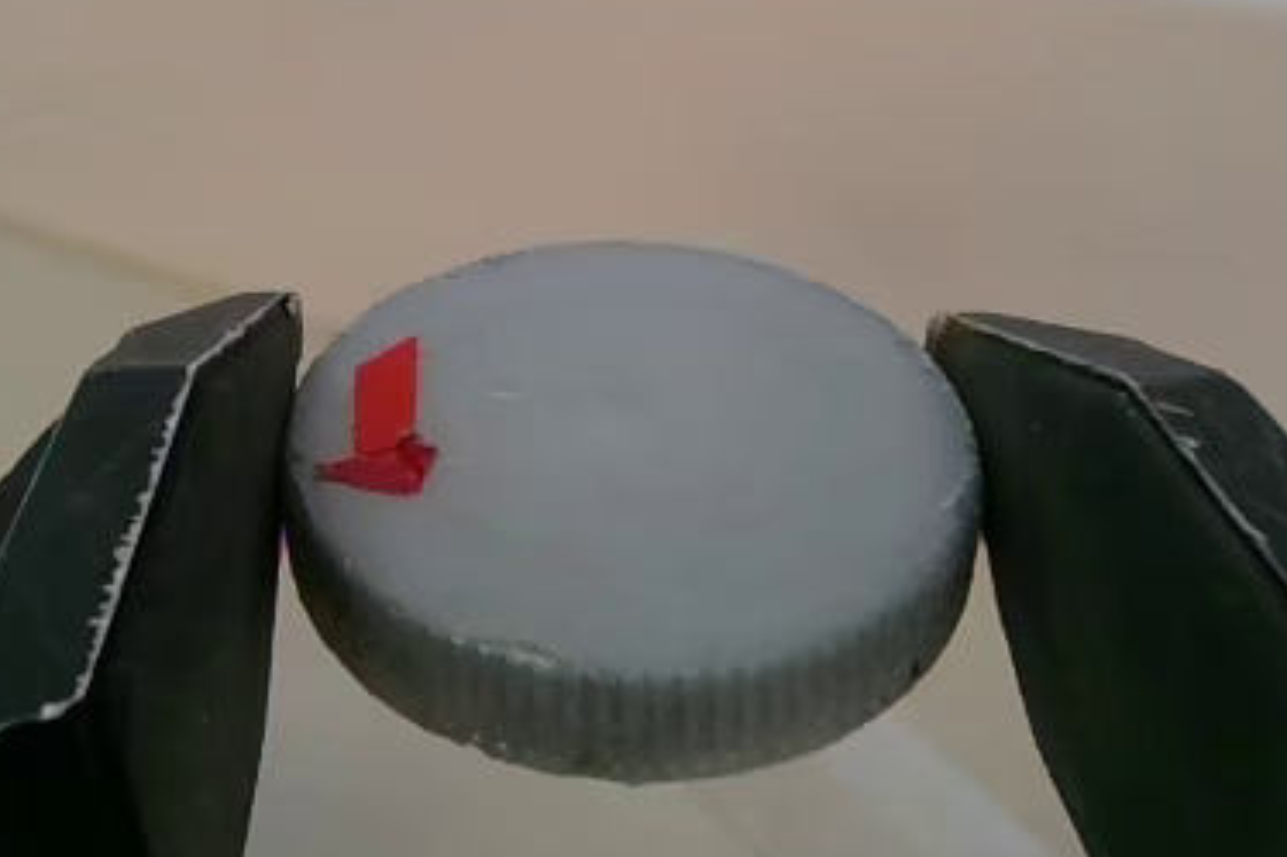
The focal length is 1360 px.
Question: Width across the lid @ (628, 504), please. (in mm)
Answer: 43 millimeters

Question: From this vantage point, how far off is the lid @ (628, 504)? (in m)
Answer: 0.085 meters

